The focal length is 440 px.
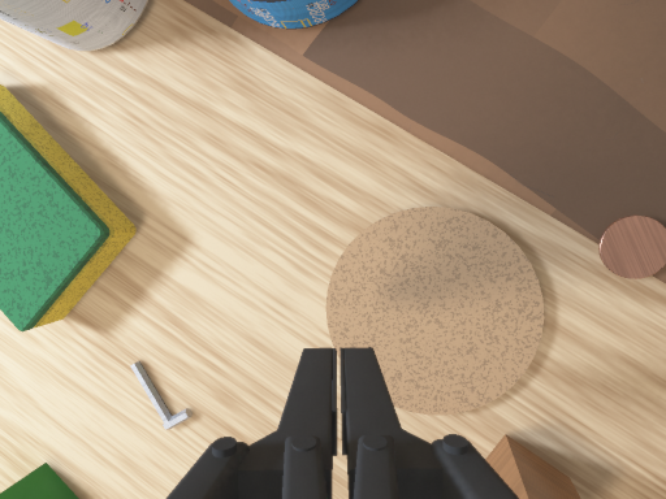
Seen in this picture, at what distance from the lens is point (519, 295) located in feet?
0.604

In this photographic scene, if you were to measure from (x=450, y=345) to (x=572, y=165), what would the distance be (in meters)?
0.091

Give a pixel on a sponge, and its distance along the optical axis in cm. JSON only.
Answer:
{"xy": [48, 222], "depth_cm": 20.2}

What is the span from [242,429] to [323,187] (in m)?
0.128

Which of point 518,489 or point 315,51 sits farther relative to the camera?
point 315,51

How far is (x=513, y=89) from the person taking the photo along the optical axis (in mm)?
181

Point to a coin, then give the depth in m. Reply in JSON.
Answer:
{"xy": [634, 247], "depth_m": 0.175}

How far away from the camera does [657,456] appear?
0.183 meters

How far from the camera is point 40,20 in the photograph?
0.179m

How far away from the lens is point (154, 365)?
228mm

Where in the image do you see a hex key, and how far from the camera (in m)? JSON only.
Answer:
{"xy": [159, 400], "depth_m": 0.226}

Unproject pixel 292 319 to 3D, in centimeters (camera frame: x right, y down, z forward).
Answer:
(-2.0, 3.3, 21.0)

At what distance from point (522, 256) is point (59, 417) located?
0.256 meters

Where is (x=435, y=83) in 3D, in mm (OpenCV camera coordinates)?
(44, -71, 187)

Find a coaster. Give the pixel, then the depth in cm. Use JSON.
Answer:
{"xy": [437, 308], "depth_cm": 19.2}

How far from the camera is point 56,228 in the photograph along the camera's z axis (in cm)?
20.2

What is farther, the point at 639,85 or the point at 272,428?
the point at 272,428

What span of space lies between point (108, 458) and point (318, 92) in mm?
223

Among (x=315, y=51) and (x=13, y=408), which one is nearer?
(x=315, y=51)

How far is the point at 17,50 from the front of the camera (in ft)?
0.744

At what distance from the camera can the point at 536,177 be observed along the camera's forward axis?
18.3 centimetres
